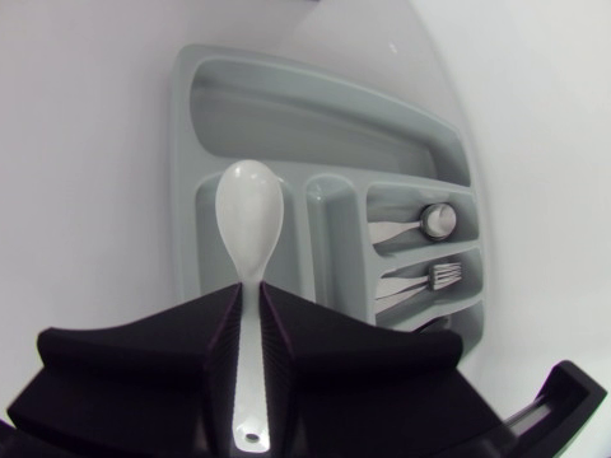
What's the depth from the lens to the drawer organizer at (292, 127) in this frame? roughly 9.0 inches
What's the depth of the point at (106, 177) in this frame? roughly 5.5 inches
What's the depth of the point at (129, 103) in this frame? roughly 5.9 inches
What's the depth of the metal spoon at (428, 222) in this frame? roughly 12.7 inches
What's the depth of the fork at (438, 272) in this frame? roughly 12.7 inches
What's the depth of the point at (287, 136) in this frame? roughly 8.9 inches
